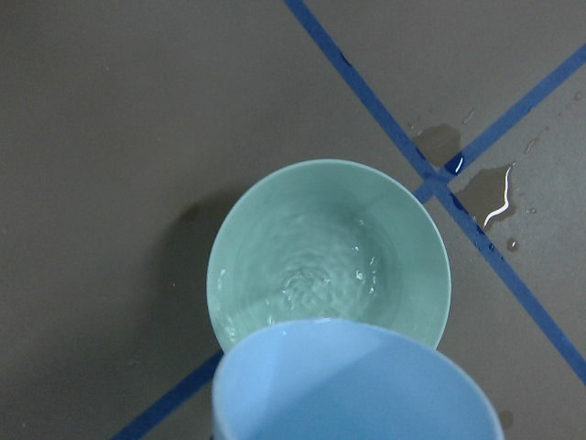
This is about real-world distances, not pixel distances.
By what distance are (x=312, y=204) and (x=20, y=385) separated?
0.614 feet

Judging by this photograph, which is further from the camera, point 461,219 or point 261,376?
point 461,219

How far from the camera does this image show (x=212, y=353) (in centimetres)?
24.0

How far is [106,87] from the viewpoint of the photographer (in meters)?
0.25

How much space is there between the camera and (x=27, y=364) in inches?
9.02

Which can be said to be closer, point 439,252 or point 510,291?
point 439,252

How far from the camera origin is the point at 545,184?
0.896ft

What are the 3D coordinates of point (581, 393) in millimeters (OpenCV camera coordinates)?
(179, 108, 260)

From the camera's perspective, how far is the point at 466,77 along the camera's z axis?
27.6 cm

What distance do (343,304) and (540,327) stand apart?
4.98 inches

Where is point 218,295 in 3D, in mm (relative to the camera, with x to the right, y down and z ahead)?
(-37, 38, 208)

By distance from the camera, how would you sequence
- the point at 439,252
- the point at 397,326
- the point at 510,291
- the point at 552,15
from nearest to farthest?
the point at 439,252 → the point at 397,326 → the point at 510,291 → the point at 552,15

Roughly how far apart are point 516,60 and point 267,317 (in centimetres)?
23.3

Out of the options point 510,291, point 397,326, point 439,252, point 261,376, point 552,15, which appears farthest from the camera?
point 552,15

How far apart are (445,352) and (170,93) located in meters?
0.23

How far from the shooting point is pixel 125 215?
9.59 inches

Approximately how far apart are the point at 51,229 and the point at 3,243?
0.087 feet

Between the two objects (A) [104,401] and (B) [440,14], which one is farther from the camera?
(B) [440,14]

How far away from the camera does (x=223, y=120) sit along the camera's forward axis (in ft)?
0.84

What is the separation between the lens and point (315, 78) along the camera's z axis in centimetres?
26.5

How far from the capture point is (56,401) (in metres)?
0.23

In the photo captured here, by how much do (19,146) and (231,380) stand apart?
0.623 feet

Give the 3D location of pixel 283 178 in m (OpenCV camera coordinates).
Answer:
(-0.005, -0.020, 0.212)
